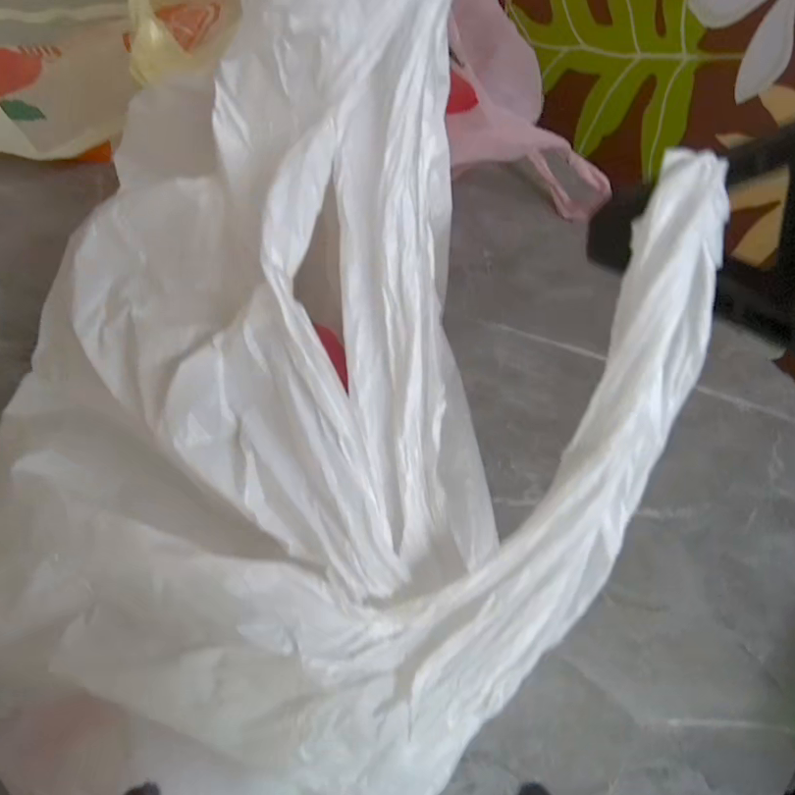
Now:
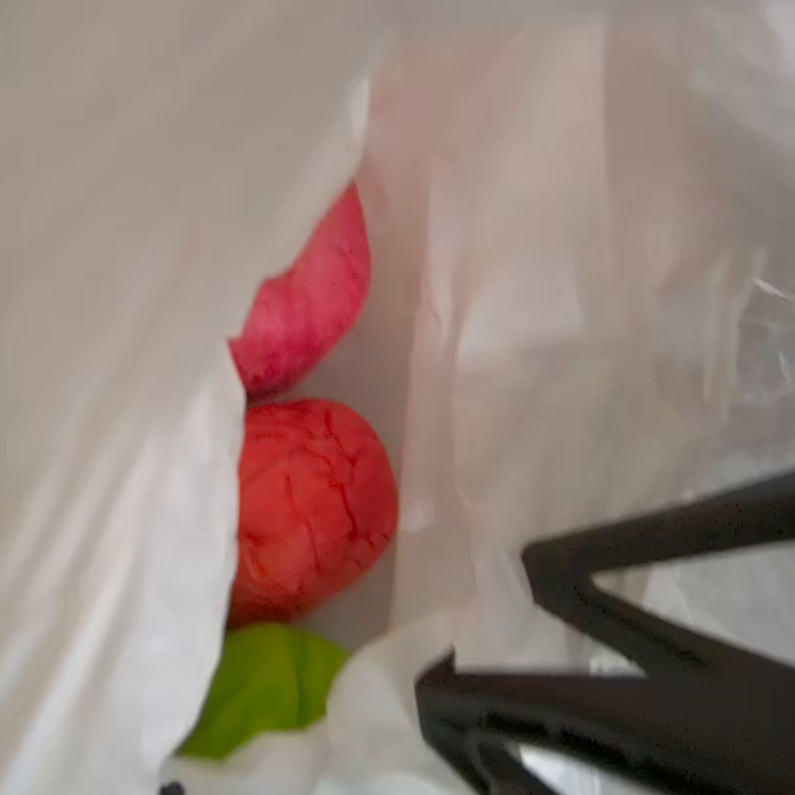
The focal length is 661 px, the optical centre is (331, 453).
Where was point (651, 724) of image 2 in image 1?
moved
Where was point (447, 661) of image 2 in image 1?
moved
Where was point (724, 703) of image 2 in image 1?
moved
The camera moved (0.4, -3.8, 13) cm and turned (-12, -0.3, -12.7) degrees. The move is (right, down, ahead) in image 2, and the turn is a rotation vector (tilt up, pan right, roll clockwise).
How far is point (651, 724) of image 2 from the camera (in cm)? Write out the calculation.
Same point in image 1: it moved, so can't triangulate
Estimated depth ≈ 8.5 cm
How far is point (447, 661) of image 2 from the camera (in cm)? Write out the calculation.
Same point in image 1: it moved, so can't triangulate
Estimated depth ≈ 12.6 cm
